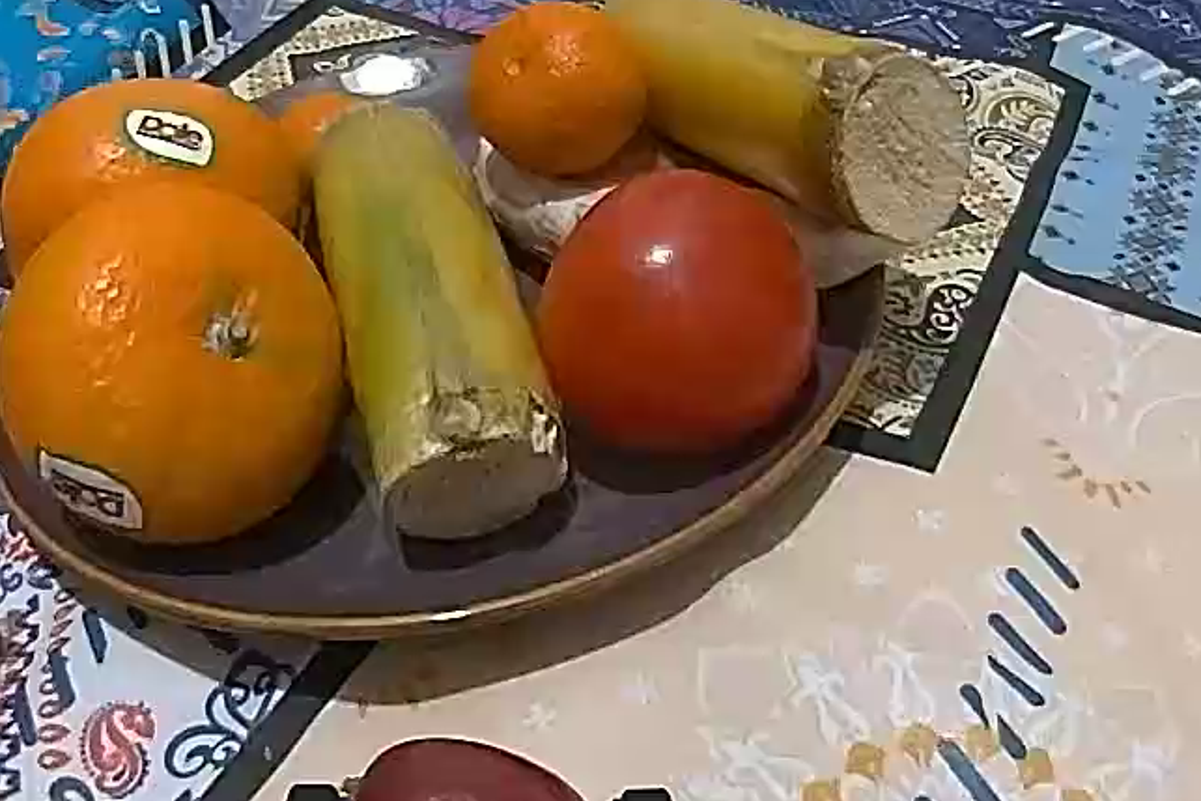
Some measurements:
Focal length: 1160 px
(1) Up or down: where is the plate at x=329, y=570 in the image relative to the orange at x=163, y=368?
Solution: down
(2) To reach the orange at x=163, y=368 in this image, which way should the patterned patchwork cloth at x=1190, y=689 go vertically?
Solution: up
(3) In this image, would the round red tomato at x=682, y=318 be right or left of the orange at x=163, y=368?
Solution: right
(4) From the camera's view, compared with the patterned patchwork cloth at x=1190, y=689, is the round red tomato at x=682, y=318 right or left?
Solution: left
(5) Which direction, right or left, would a robot push the plate at x=329, y=570 to get it to the patterned patchwork cloth at x=1190, y=689?
Solution: right
(6) Does the round red tomato at x=682, y=318 come in wider than 1 inch? (yes/no)
Solution: yes
